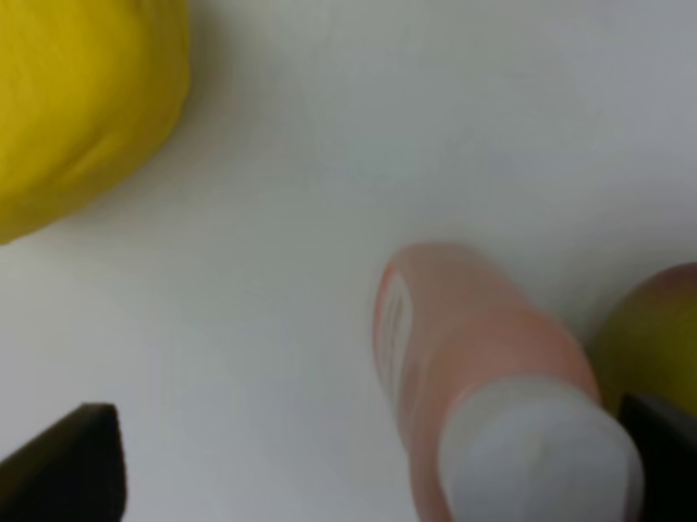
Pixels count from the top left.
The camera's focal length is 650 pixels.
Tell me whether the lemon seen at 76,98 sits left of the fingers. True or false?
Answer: true
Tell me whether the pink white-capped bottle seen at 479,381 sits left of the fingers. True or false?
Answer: false
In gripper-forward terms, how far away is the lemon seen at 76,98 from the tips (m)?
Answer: 0.034m along the approach axis.
